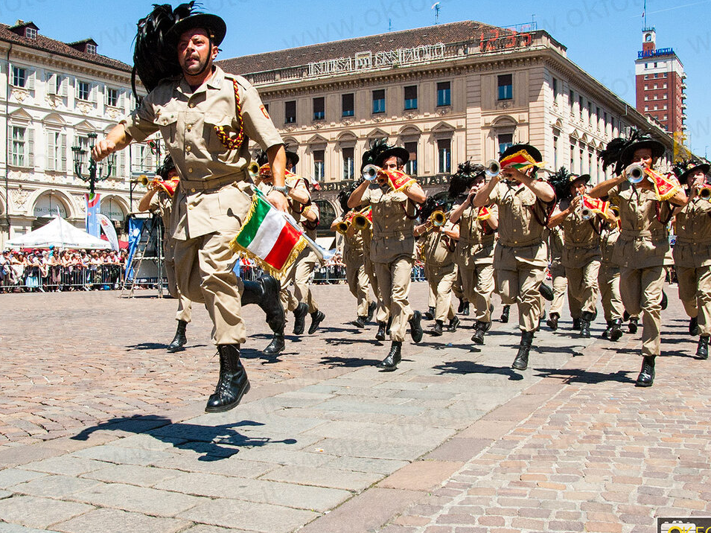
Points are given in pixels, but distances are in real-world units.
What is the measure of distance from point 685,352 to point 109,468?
26.3 feet

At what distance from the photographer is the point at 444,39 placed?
56.8 m

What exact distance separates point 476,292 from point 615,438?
645 centimetres

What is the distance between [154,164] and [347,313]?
41.4 m

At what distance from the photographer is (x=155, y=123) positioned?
5045 millimetres

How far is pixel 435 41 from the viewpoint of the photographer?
187ft

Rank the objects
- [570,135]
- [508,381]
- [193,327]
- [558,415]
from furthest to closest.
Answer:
[570,135]
[193,327]
[508,381]
[558,415]

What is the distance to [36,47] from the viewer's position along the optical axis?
152 ft

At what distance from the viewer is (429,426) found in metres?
5.42

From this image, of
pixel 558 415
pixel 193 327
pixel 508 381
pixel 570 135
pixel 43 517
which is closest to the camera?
pixel 43 517

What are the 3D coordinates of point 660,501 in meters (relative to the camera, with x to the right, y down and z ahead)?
(1.39, 1.07, 3.80)

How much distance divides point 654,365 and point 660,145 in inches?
81.5

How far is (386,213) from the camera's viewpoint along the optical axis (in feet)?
28.5

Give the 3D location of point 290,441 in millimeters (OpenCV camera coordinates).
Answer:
(-393, 1058, 4953)

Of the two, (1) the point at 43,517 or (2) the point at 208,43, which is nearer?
(1) the point at 43,517

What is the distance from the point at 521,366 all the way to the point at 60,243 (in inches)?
908

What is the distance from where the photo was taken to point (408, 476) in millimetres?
4178

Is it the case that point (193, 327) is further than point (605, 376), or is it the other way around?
point (193, 327)

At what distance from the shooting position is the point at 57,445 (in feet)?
15.6

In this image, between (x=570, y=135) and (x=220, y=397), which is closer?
(x=220, y=397)

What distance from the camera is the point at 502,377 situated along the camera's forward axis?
25.6 feet

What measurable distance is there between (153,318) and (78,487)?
11536 mm

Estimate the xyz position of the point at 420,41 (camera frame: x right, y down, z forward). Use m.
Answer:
(4.57, -15.93, 58.20)
